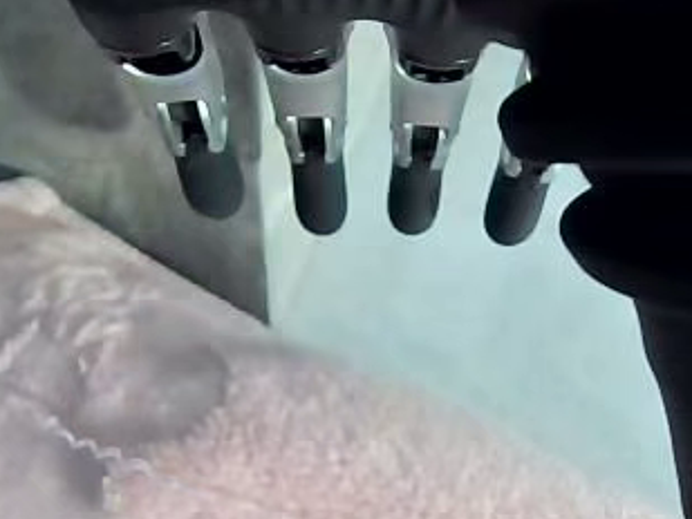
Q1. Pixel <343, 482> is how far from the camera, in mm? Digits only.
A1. 201

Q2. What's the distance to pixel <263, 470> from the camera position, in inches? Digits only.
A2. 7.9

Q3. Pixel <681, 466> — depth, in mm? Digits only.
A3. 71

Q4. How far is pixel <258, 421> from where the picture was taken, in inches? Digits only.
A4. 8.5

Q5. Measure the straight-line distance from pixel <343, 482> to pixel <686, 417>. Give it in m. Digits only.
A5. 0.150

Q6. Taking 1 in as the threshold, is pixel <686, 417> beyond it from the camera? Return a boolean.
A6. true

